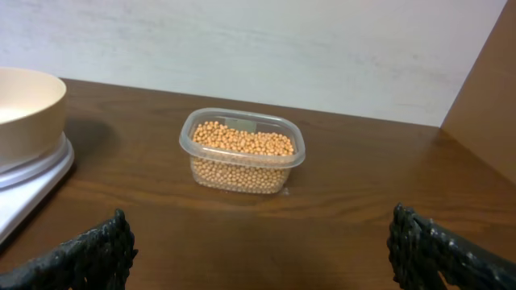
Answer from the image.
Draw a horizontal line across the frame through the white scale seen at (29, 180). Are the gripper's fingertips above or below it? In the frame, the gripper's fingertips are below the white scale seen at (29, 180).
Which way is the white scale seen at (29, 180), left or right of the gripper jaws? Left, that's it.
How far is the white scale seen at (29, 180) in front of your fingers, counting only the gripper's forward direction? Approx. 6.4 in.
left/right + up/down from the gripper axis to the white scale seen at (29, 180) Move the gripper 9.6 in to the left and 3.2 in down.
